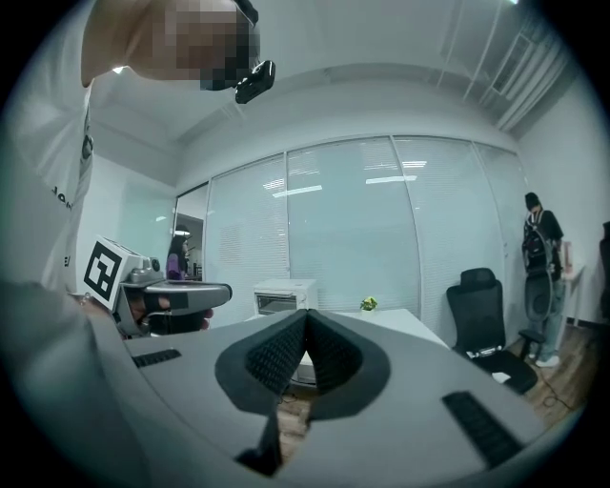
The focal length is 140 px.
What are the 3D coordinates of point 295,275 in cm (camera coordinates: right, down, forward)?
(-8.5, 27.3, 117.1)

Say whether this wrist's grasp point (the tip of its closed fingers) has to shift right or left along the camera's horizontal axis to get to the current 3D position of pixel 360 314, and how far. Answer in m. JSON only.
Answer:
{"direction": "right", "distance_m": 0.402}

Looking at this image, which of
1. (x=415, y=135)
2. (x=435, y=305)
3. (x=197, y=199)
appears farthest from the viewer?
(x=197, y=199)

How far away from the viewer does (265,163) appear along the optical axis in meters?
1.38

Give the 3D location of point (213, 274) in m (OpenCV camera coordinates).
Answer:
(-1.005, 0.338, 1.396)

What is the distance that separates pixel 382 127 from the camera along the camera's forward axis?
43.23 inches

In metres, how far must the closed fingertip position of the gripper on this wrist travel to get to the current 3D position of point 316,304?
1.01

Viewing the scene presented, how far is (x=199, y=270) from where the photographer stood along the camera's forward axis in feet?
4.95

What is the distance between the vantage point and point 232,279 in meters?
1.33

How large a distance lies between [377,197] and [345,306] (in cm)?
90.7

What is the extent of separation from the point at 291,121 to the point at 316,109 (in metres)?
0.33

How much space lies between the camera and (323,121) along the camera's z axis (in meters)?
1.26

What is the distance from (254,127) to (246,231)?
137.2cm

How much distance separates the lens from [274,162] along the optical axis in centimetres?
135.3

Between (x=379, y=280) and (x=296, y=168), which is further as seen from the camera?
(x=296, y=168)

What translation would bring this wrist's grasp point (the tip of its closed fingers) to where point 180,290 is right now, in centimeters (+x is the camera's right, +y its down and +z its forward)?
(-13.3, 0.0, 2.0)

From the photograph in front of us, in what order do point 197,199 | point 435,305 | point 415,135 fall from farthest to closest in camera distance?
point 197,199 > point 415,135 > point 435,305

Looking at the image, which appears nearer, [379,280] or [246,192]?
[379,280]

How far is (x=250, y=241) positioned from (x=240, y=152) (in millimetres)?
1129

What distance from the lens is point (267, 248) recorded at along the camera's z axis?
125.9cm

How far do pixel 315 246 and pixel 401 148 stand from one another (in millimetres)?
1222

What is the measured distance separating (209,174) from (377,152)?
6.516ft

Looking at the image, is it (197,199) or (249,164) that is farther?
(197,199)

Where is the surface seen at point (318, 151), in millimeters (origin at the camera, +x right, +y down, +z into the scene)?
(121, -885, 1244)

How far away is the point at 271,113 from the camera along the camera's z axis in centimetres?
144.5

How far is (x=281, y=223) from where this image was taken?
1.25 m

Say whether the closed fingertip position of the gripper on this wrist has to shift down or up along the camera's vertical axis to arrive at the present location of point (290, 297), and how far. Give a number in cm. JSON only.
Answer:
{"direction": "down", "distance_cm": 29.2}
